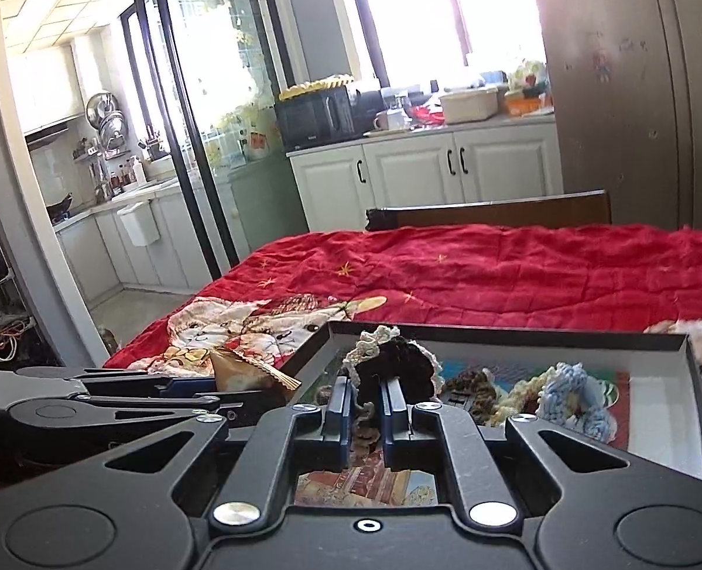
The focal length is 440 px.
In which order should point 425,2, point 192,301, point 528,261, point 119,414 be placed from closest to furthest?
1. point 119,414
2. point 528,261
3. point 192,301
4. point 425,2

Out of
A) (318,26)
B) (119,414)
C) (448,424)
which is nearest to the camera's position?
(448,424)

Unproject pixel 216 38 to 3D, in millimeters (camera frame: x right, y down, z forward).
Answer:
(-717, -1293, 1957)

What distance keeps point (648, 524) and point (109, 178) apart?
13.538ft

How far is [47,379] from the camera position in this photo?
0.632 feet

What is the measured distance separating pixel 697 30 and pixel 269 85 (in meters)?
2.048

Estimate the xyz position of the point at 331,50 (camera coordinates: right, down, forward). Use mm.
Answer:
(-120, -1293, 2166)

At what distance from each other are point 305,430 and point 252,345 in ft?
1.322

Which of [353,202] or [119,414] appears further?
[353,202]

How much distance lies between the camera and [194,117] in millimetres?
1789

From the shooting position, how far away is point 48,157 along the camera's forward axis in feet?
10.130

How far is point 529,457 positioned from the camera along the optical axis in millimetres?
72

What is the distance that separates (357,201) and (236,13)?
1290 mm

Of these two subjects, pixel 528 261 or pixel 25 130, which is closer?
pixel 528 261

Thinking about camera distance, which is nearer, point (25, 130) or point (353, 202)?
point (353, 202)

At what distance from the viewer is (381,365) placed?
137 mm

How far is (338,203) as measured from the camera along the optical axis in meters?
2.160

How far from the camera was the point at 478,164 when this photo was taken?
1703 millimetres

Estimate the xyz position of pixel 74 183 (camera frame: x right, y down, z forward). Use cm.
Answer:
(-254.1, -92.0, 334.4)

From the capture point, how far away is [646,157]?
1.046 metres

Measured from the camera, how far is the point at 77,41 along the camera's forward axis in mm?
2929

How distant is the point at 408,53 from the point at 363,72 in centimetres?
26.2

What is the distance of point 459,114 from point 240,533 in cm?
191.2
